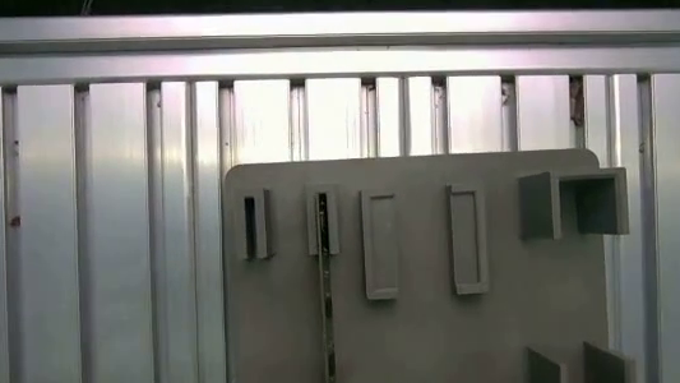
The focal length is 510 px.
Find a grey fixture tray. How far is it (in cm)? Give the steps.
Pixel: (467, 263)
Opposite edges: (229, 344), (607, 326)
Span in the image = √((607 - 229)² + (344 - 326)²) = 378 px
True span ≈ 20.8 cm
Depth = focal length × true span / span in the image = 510 × 20.8 / 378 = 28.1 cm
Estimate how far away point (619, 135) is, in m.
0.29
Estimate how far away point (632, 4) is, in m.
1.15
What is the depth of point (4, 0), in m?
1.10
